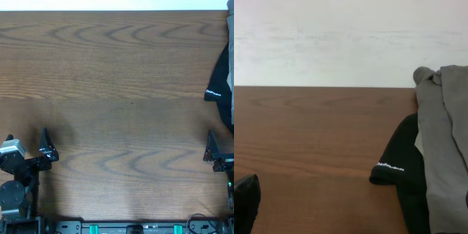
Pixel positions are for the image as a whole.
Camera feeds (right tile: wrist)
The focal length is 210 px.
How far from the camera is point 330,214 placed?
0.27 m

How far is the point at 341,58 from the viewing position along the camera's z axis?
587 mm

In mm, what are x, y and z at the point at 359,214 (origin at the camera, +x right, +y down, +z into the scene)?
(12, 125, 269)

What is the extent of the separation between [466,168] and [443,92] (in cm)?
22.4

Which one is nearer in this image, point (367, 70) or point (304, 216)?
point (304, 216)

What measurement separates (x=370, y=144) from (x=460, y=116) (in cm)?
16.9

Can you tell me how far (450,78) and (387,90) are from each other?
0.17m

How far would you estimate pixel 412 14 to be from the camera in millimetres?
505

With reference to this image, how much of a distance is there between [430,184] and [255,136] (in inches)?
13.48

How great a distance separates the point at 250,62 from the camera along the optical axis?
63.0 cm

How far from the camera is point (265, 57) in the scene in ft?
2.02

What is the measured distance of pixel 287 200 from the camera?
0.30m

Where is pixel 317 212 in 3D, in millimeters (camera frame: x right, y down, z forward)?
(-43, 124, 277)

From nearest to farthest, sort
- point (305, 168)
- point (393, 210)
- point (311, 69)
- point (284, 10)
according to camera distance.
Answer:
point (393, 210), point (305, 168), point (284, 10), point (311, 69)

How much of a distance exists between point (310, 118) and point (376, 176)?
0.23 metres

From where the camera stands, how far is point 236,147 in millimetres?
404

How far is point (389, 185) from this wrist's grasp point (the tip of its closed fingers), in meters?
0.23

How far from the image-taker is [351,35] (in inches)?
21.70

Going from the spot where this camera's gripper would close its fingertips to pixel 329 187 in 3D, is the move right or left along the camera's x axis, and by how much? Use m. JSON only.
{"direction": "left", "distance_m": 0.037}

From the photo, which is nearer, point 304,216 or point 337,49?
point 304,216

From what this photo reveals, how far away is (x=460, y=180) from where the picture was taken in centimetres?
25.2

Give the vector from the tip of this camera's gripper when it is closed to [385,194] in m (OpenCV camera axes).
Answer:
(0.043, 0.074, 0.199)

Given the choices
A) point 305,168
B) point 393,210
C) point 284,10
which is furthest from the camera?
point 284,10

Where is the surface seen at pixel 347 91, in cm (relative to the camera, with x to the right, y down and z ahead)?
(-0.9, -7.3, 59.8)

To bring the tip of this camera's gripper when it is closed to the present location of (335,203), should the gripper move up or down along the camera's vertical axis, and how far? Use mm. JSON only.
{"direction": "down", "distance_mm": 82}

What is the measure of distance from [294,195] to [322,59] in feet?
1.31

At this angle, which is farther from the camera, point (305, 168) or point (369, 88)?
point (369, 88)
